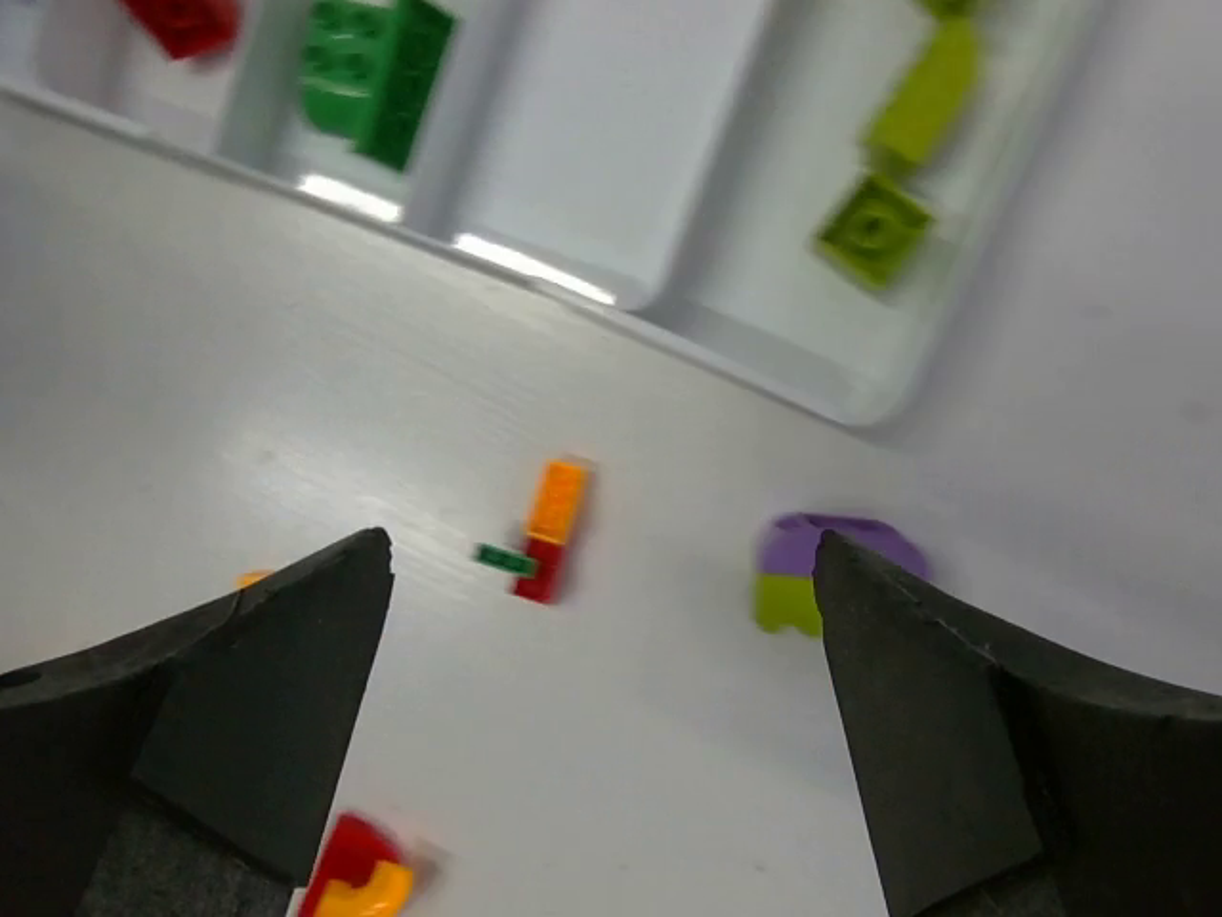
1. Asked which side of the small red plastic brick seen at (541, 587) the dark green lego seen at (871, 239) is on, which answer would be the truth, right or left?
right
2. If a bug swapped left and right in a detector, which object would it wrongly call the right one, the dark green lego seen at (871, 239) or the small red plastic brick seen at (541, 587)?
the small red plastic brick
